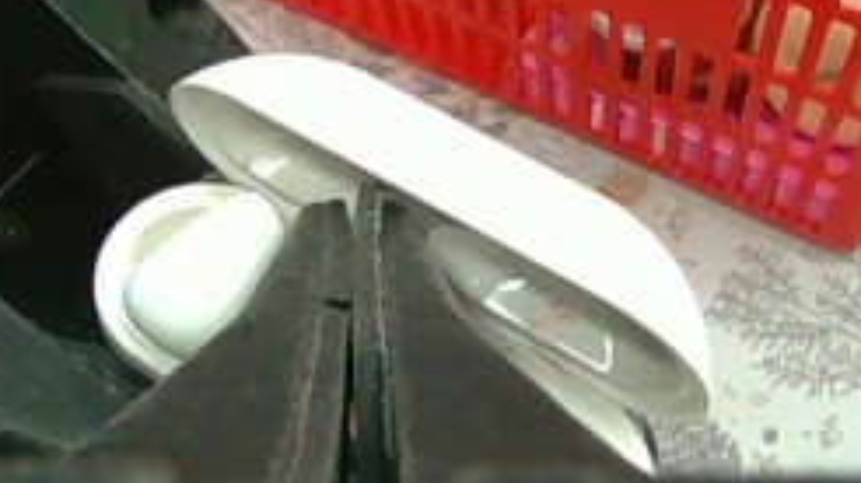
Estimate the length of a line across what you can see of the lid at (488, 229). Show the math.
Actual size ≈ 6.0 cm
Opposite edges: (210, 67), (709, 358)
Size in pixels = √((709 − 210)² + (358 − 67)²) = 578 px
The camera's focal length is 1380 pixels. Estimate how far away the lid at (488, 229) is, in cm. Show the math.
Depth = focal length × actual size ÷ size in pixels = 1380 × 6.0 ÷ 578 = 14.3 cm
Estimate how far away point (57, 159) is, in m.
0.20
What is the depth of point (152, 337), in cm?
15.1
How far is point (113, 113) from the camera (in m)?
0.17
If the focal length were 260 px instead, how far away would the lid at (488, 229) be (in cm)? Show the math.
Depth = focal length × actual size ÷ size in pixels = 260 × 6.0 ÷ 578 = 2.7 cm
